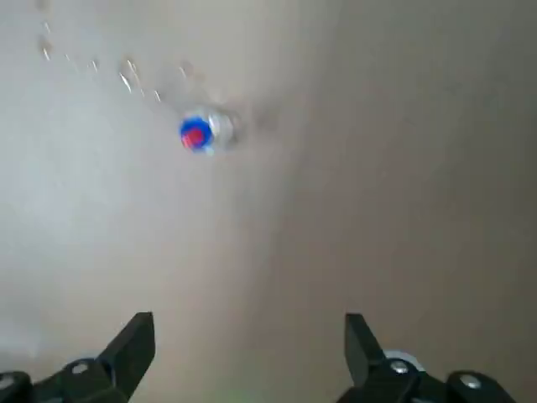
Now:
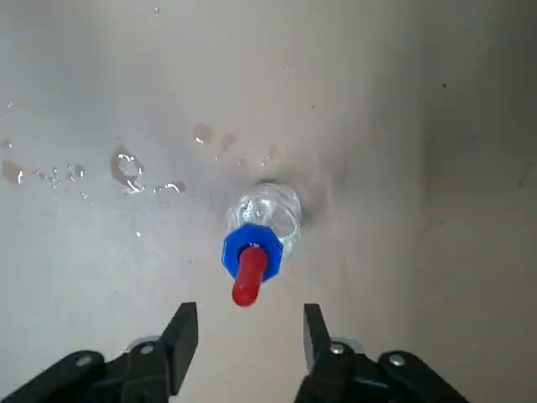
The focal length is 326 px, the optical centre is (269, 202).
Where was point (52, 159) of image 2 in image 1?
[78, 47]
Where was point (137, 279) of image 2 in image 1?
[112, 148]
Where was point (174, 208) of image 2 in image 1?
[153, 108]
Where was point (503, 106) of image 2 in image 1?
[357, 110]
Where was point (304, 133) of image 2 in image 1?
[247, 88]
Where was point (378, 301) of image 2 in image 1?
[261, 205]
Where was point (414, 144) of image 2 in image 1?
[306, 116]
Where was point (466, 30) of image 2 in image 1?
[350, 62]
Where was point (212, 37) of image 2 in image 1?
[210, 10]
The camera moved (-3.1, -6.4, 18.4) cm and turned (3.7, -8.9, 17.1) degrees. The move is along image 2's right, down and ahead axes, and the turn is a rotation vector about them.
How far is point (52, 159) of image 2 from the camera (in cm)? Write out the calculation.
Match in image 1: (78, 47)
Lens distortion: small
With the camera's turn undone = (78, 47) rotated by (-3.7, 8.9, -17.1) degrees = (114, 132)
Parallax in x = 114 - 52 = 62 px
Pixels from centre = 114 - 269 = -155 px
Depth = (focal length * move right - pixels from centre * move ahead) / parallax = (326 * (-3.1) - (-155) * 18.4) / 62 = (-1010.6 - (-2852)) / 62 = 1841.4 / 62 = 29.7 cm
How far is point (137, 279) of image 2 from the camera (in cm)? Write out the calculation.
Match in image 1: (112, 148)
Lens distortion: small
With the camera's turn undone = (112, 148) rotated by (-3.7, 8.9, -17.1) degrees = (165, 210)
Parallax in y = 210 - 279 = -69 px
Pixels from centre = 210 - 202 = 8 px
Depth = (focal length * move down - pixels from centre * move ahead) / parallax = (326 * (-6.4) - 8 * 18.4) / (-69) = (-2086.4 - 147.2) / (-69) = -2233.6 / (-69) = 32.4 cm
